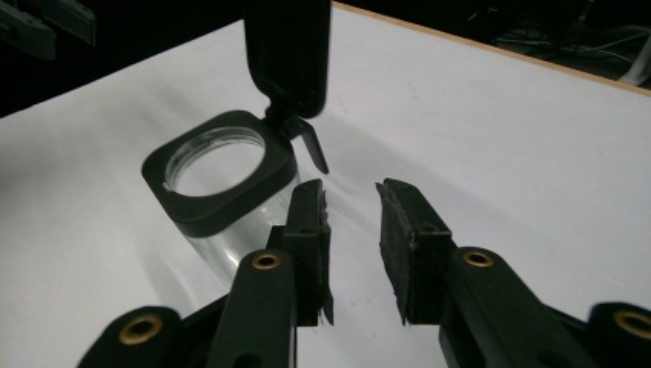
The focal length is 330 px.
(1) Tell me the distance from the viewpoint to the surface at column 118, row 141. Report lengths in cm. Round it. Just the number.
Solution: 35
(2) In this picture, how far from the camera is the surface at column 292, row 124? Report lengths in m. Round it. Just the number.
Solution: 0.19
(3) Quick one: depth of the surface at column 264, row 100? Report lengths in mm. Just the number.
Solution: 371
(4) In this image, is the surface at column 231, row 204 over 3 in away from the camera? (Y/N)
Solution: Y
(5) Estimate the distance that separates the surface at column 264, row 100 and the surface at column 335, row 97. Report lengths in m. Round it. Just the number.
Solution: 0.08
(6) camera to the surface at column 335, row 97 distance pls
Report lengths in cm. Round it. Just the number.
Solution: 35
